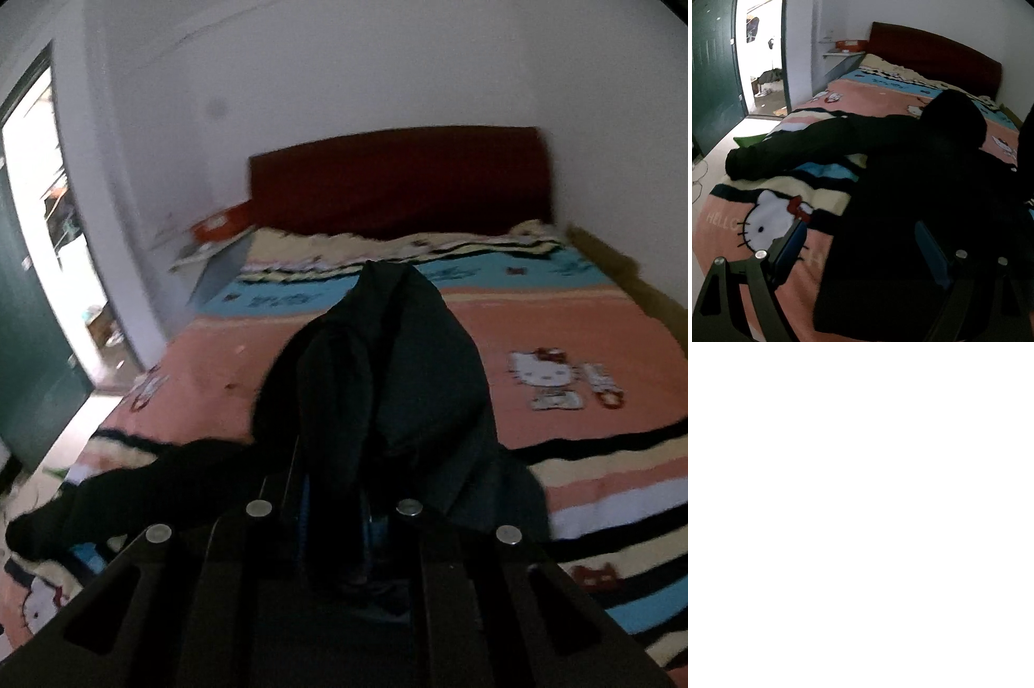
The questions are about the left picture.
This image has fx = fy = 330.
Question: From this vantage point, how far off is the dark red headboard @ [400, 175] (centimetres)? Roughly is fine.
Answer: 133 cm

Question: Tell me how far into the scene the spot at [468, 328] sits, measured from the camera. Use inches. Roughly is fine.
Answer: 31 in

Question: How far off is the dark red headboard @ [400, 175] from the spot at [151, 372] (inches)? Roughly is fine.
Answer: 50 in

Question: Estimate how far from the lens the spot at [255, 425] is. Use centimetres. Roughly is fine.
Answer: 52 cm

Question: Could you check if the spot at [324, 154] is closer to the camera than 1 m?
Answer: nope

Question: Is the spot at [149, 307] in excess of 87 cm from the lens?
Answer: yep

